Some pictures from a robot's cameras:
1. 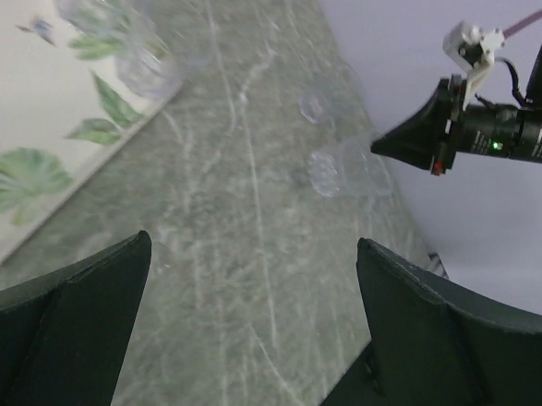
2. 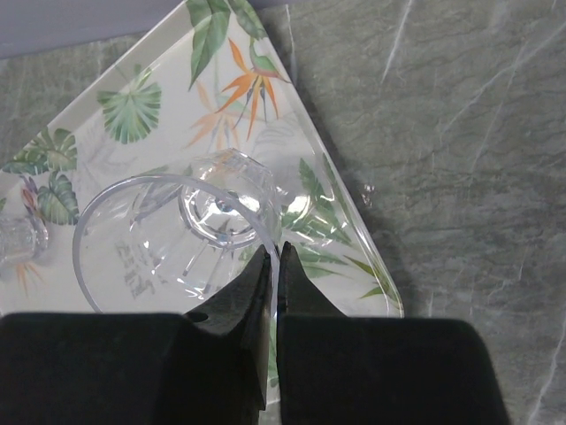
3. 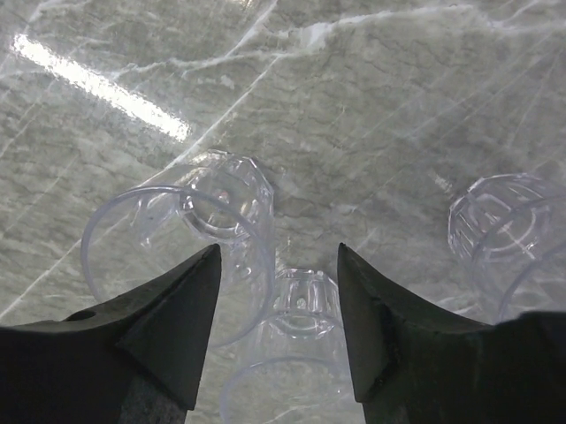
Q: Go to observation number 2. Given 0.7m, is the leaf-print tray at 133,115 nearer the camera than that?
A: Yep
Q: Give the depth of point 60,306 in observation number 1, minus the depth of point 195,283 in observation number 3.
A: -0.026m
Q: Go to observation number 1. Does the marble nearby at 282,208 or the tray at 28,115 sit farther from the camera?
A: The marble nearby
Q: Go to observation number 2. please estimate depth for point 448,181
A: 0.225m
